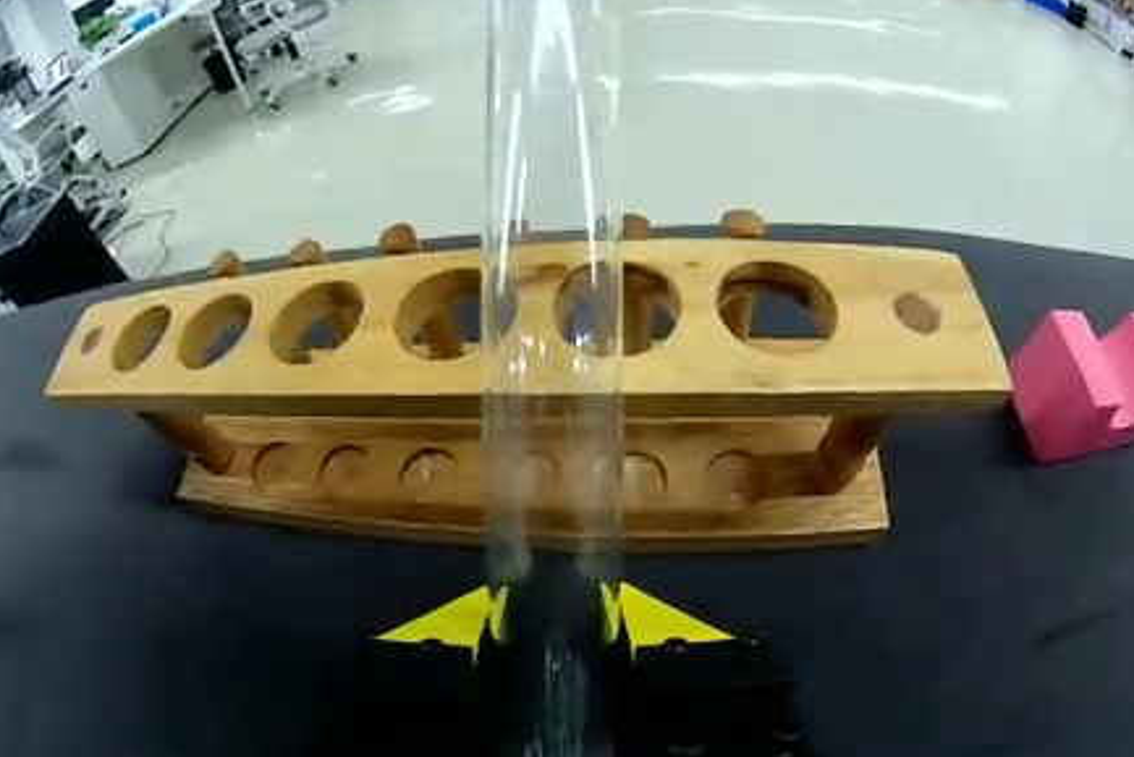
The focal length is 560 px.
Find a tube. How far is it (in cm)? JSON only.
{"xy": [548, 354], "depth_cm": 8.0}
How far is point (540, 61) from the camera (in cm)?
8.0
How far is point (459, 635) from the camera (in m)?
0.084
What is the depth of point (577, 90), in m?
0.081
